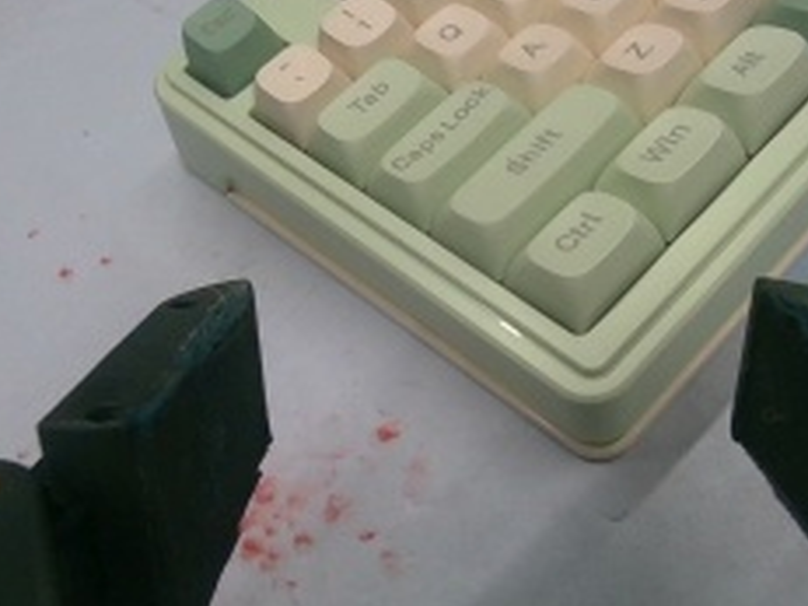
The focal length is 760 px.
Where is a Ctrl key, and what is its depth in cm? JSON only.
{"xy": [571, 271], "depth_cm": 12.2}
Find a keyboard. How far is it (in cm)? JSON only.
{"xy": [550, 145], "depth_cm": 13.7}
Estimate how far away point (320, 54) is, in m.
0.160
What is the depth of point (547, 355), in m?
0.127
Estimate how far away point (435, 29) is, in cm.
15.9
